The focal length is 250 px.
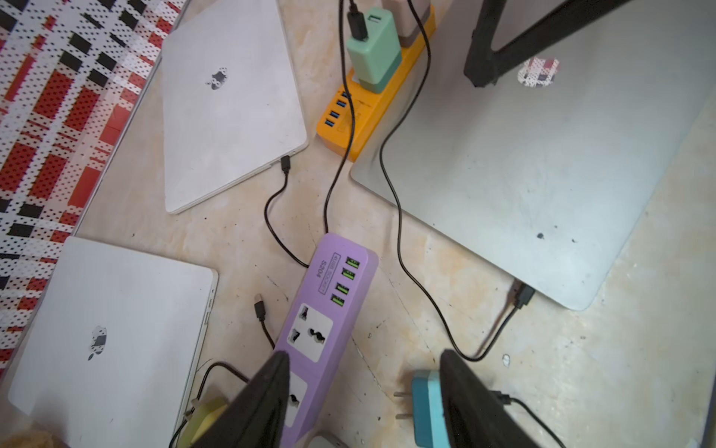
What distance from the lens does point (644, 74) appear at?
0.188 m

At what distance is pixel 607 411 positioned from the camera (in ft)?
0.537

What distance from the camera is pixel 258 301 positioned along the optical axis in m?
0.264

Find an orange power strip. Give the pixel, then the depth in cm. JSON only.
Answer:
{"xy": [363, 112], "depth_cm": 24.1}

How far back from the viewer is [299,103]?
11.46 inches

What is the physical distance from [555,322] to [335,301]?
16.5 centimetres

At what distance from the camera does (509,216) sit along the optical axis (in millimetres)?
196

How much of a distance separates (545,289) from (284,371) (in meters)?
0.181

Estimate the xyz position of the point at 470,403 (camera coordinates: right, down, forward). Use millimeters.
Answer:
(30, 47, 69)

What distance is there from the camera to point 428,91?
24.2 centimetres

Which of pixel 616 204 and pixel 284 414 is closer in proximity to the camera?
pixel 284 414

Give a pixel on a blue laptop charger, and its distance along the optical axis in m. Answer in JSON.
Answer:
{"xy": [426, 407], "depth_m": 0.174}

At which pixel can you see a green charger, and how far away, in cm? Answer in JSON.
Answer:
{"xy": [374, 49], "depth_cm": 20.1}

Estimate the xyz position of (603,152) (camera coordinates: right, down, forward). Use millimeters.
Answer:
(179, -48, 185)

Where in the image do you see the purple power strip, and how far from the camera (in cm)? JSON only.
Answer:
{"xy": [330, 311], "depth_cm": 20.6}

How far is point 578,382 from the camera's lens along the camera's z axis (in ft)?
0.562

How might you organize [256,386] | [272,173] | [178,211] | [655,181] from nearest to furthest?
[256,386] < [655,181] < [272,173] < [178,211]

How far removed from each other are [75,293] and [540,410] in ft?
1.780

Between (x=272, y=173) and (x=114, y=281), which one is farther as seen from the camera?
(x=114, y=281)

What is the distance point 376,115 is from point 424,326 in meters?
0.187

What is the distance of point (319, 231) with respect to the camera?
0.262 meters
